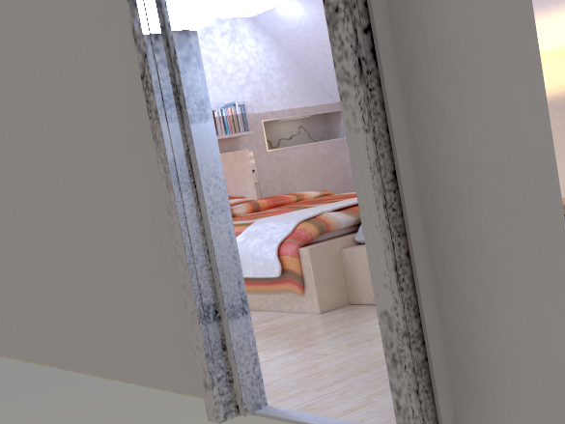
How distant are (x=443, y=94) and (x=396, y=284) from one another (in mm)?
480

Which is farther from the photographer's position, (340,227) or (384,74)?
(340,227)

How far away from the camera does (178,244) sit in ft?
9.46

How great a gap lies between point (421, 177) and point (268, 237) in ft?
8.70

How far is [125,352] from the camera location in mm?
3783

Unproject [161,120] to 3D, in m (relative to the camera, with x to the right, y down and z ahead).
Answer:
(-0.39, -0.30, 2.84)

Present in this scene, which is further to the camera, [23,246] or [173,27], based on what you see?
[23,246]

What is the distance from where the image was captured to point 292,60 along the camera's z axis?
8.36 meters

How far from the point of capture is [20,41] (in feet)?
13.3

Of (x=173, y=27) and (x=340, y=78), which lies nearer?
(x=340, y=78)

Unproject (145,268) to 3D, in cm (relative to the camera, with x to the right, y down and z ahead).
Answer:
(-55, 23, 348)

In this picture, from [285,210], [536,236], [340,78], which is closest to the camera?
[536,236]

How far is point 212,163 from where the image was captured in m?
2.90

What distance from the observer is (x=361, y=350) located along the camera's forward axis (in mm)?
3540

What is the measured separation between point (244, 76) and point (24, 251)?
12.9 ft

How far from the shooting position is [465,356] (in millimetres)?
2179

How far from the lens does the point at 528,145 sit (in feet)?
6.27

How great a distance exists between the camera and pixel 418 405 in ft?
7.22

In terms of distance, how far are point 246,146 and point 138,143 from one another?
467 centimetres

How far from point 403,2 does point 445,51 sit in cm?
18

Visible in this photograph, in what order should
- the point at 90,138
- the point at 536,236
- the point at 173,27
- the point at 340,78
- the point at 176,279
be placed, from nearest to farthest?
1. the point at 536,236
2. the point at 340,78
3. the point at 173,27
4. the point at 176,279
5. the point at 90,138

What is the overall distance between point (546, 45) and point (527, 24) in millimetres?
5040

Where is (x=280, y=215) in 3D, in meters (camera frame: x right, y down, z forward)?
(-0.01, 0.02, 5.06)
